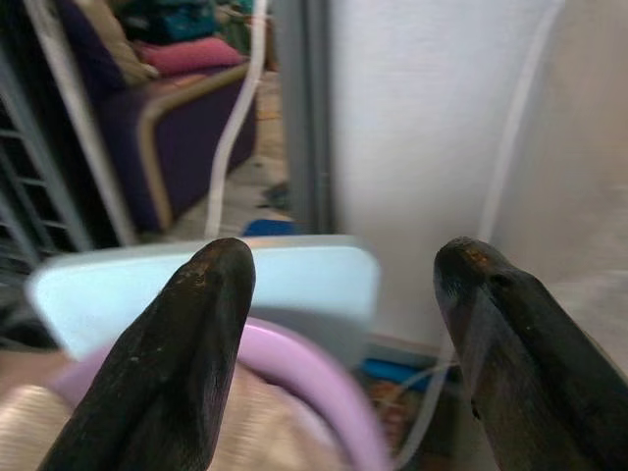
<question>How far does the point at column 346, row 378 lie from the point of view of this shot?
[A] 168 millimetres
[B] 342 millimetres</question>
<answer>[B] 342 millimetres</answer>
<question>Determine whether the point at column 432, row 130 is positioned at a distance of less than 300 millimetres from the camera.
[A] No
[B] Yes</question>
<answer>[A] No</answer>
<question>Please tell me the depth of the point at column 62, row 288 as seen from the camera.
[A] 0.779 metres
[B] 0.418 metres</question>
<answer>[B] 0.418 metres</answer>
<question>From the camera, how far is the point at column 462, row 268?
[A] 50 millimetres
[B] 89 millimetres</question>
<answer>[B] 89 millimetres</answer>
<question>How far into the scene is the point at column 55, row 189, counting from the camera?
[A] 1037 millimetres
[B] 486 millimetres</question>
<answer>[A] 1037 millimetres</answer>
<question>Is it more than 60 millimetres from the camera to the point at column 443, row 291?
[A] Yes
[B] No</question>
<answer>[A] Yes</answer>
